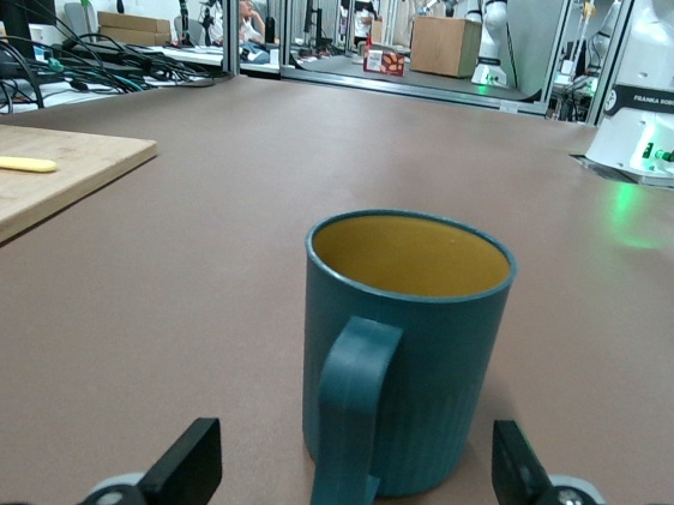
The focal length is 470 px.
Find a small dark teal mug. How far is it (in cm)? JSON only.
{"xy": [366, 438], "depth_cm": 13.6}
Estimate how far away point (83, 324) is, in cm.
26.1
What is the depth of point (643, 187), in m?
0.762
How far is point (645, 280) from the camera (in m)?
0.416
